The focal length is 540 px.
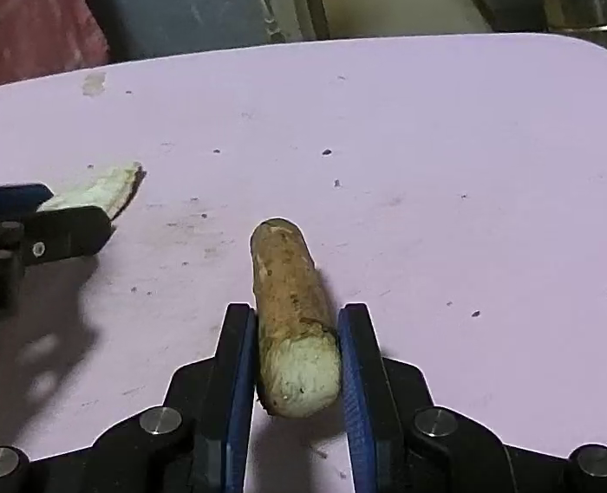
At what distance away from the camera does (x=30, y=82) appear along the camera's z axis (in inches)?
12.57

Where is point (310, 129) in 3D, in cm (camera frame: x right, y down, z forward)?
(0.3, -4.9, 21.8)

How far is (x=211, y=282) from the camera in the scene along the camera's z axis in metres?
0.176

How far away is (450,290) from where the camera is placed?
0.153m

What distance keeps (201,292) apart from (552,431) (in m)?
0.116

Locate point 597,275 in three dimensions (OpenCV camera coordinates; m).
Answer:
(0.088, 0.011, 0.142)

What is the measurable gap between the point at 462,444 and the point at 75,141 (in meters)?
0.244

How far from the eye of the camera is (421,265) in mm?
162

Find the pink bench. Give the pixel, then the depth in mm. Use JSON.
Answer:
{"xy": [468, 141], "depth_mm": 192}

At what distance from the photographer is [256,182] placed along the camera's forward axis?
204 mm

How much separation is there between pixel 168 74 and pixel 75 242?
0.133 m

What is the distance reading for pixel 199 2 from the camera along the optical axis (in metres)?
0.671

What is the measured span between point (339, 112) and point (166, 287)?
10.4 centimetres

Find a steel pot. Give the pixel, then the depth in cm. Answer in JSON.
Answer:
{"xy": [594, 7], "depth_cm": 74.4}

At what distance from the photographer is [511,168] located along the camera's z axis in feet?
0.586

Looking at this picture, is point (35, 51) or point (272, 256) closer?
point (272, 256)

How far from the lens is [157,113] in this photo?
252 mm

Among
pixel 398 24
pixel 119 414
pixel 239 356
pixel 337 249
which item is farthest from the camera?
pixel 398 24

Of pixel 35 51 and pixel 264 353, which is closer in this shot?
pixel 264 353
